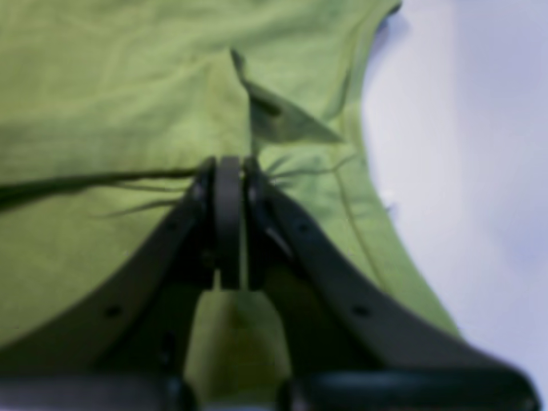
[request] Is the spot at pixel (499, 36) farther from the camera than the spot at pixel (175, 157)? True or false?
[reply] true
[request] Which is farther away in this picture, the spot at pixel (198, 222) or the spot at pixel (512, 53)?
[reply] It's the spot at pixel (512, 53).
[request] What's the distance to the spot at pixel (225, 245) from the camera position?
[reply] Estimated at 3.7 in.
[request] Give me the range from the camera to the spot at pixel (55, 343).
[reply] Close to 1.8 in.
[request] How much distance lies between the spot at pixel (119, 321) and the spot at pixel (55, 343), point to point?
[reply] Roughly 0.4 in in a straight line.
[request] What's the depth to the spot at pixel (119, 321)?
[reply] It's 2.1 in away.
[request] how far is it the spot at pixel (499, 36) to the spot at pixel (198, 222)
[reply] My estimate is 9.5 in.
